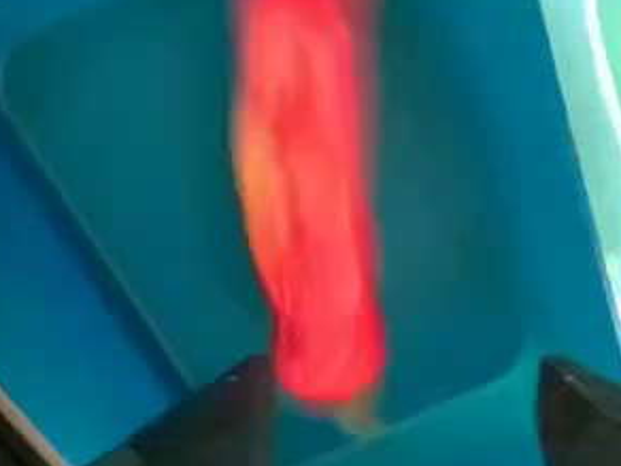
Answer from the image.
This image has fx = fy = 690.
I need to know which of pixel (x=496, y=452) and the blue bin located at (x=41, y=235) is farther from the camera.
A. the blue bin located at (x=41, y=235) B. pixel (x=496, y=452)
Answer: B.
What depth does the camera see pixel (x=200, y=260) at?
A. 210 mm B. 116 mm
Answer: A.
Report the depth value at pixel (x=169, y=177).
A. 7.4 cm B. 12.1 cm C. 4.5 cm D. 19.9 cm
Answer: D.
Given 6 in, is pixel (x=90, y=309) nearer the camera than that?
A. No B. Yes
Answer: A.
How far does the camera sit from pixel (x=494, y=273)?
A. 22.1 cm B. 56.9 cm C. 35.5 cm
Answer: A.
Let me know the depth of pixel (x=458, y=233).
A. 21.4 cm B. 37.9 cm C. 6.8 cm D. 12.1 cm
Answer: A.
